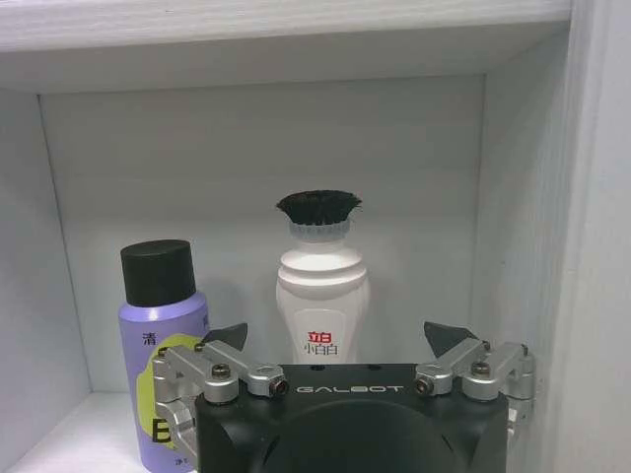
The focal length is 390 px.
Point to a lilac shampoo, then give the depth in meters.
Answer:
(144,340), 0.188 meters

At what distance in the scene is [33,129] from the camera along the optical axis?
0.23 meters

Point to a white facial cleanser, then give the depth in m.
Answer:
(322, 295), 0.162 m

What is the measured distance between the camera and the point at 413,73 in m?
0.20

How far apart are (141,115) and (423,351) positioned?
232 millimetres

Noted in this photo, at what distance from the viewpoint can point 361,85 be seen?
0.22m

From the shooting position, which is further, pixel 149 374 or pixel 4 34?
pixel 149 374

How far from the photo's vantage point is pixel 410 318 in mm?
249

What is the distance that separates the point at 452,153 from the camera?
22.4cm

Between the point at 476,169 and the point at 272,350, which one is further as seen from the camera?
the point at 272,350

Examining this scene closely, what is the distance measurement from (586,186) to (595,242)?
0.060 feet

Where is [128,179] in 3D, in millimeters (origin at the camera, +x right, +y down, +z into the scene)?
(-121, -39, 244)

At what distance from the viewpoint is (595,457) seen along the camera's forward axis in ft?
0.44

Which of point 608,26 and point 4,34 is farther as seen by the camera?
point 4,34

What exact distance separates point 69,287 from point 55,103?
0.12 meters

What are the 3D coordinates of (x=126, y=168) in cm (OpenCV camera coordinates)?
(-12.1, -4.6, 24.3)

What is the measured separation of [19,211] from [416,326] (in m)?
0.25

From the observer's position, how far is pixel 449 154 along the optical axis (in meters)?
0.22

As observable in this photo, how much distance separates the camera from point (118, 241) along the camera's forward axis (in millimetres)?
254
